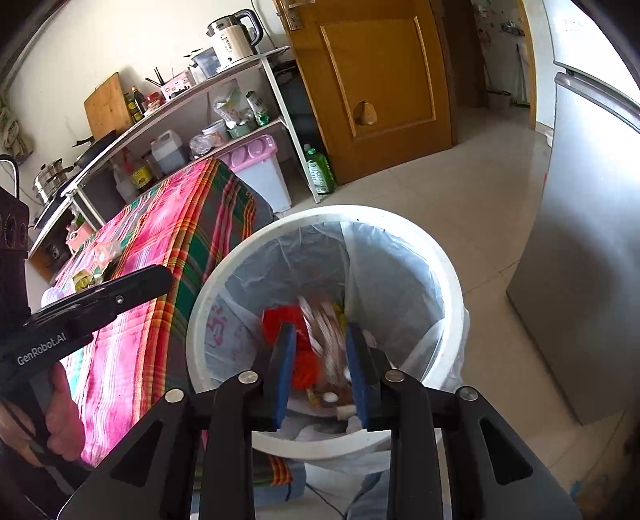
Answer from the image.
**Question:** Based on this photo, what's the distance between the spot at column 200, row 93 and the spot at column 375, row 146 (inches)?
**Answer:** 33.0 inches

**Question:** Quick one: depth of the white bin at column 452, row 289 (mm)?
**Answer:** 161 millimeters

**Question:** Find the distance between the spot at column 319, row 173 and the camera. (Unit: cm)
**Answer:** 105.3 centimeters

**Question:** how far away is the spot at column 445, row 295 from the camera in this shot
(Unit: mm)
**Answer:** 166 millimeters

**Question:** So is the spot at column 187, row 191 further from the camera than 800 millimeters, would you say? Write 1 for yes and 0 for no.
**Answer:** 0

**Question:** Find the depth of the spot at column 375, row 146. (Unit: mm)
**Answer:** 1069 millimeters

